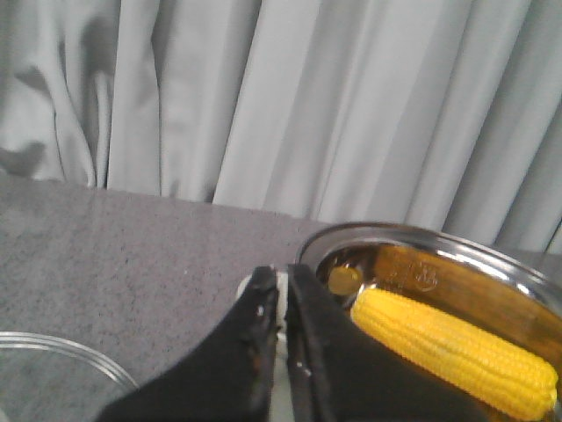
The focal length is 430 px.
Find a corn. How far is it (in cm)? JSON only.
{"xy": [498, 373], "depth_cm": 31.8}
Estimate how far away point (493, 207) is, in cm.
77.5
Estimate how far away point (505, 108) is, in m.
0.72
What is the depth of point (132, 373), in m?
0.36
